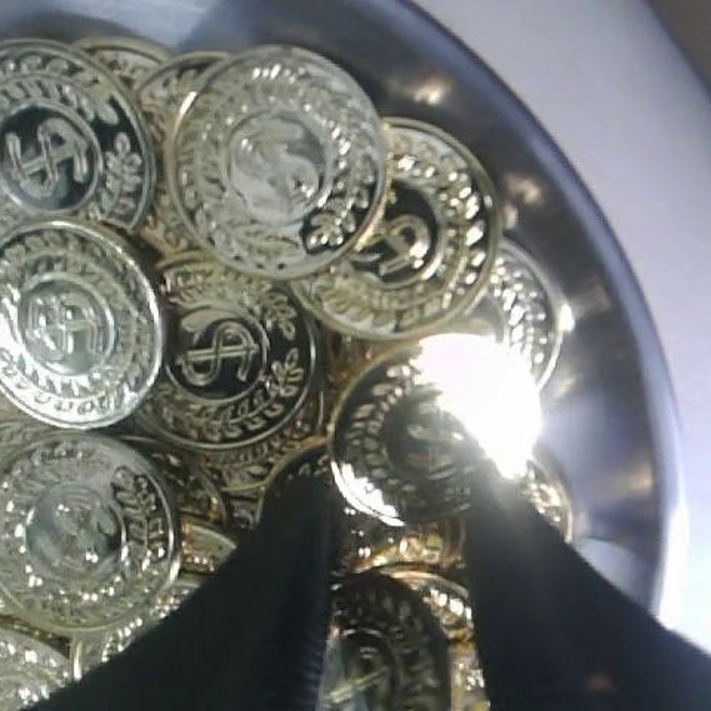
Are my fingertips within 3 cm of the plate @ x=618, y=384?
1) No
2) Yes
Answer: 1
